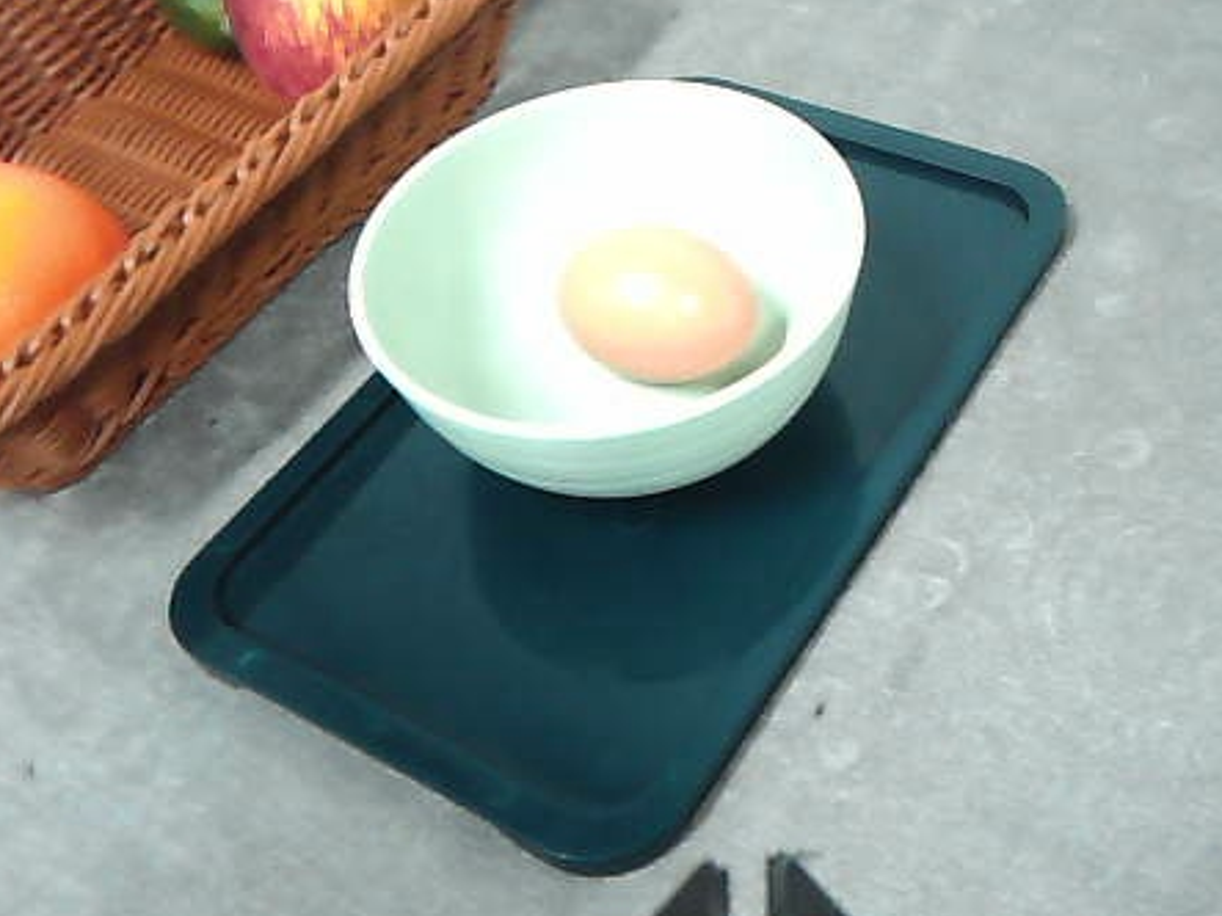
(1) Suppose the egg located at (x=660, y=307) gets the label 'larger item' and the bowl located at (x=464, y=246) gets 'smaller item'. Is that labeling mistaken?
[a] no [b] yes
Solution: [b] yes
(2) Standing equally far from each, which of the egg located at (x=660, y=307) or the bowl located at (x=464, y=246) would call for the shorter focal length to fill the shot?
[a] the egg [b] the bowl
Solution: [b] the bowl
